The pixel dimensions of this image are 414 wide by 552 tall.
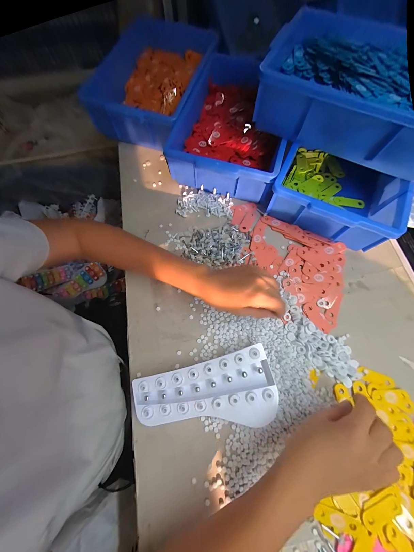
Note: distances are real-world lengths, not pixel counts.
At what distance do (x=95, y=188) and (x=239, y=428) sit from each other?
1027 millimetres

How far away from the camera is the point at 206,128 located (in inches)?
18.73

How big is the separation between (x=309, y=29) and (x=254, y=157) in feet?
0.779

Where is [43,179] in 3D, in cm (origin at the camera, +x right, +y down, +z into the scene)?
(-71.0, -41.8, 84.1)

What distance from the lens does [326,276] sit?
40.4 centimetres

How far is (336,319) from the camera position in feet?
1.271

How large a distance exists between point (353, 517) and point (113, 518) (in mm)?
475

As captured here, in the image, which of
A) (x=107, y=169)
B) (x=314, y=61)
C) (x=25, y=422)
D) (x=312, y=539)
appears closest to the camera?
(x=25, y=422)

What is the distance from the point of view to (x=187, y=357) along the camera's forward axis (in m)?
0.362

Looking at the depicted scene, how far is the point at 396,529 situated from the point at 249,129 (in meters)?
0.791

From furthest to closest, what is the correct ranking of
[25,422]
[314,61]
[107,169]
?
[107,169] > [314,61] > [25,422]

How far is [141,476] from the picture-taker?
0.306 meters

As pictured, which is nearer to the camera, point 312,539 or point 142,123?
point 312,539

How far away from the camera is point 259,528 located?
212 millimetres

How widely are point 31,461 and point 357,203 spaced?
0.726m

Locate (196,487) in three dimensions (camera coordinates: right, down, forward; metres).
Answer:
(-0.017, 0.327, 0.299)

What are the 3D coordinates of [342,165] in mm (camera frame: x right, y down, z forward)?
(343, -279, 491)

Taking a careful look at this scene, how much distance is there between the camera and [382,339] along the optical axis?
0.378 metres

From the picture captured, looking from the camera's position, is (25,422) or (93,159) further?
(93,159)

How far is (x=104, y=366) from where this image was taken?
0.354m

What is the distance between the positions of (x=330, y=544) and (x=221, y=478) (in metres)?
0.178

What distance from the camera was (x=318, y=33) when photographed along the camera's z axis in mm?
402

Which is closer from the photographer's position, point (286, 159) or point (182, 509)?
point (182, 509)
